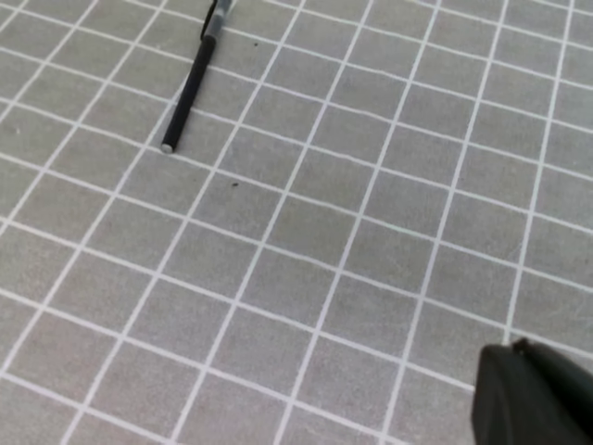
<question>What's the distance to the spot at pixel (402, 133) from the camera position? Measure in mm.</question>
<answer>378 millimetres, roughly.</answer>
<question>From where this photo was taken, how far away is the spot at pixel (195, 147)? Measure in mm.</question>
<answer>Roughly 367 millimetres from the viewpoint.</answer>
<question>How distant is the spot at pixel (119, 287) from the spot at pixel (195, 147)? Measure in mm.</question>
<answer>roughly 105 millimetres</answer>
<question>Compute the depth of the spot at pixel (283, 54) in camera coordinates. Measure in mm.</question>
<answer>Estimated at 409 millimetres.</answer>
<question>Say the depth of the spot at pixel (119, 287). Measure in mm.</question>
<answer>The spot at pixel (119, 287) sits about 320 millimetres away.</answer>
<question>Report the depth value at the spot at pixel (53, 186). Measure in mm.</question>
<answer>It's about 351 millimetres away.</answer>
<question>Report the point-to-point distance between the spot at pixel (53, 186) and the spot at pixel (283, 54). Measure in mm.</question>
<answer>It's about 184 millimetres.</answer>
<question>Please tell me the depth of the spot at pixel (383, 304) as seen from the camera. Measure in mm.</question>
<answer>The depth is 318 millimetres.</answer>
